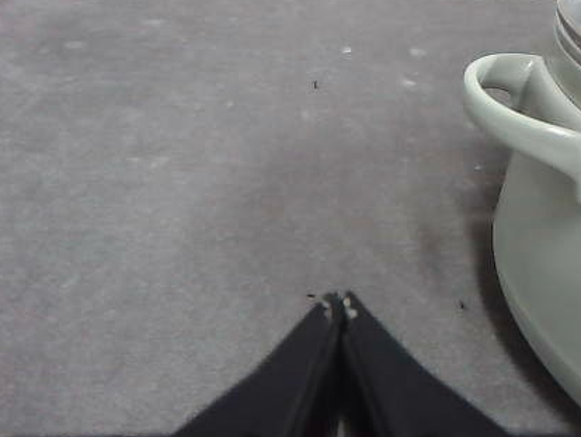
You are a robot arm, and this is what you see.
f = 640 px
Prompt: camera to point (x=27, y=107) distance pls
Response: About 47.0 centimetres

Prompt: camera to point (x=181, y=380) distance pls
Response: About 27.1 centimetres

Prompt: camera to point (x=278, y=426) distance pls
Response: About 8.2 centimetres

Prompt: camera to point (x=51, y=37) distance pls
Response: About 58.4 centimetres

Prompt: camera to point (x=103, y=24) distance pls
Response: About 61.1 centimetres

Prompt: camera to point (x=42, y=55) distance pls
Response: About 54.9 centimetres

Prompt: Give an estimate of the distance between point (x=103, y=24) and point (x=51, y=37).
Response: About 5.0 centimetres

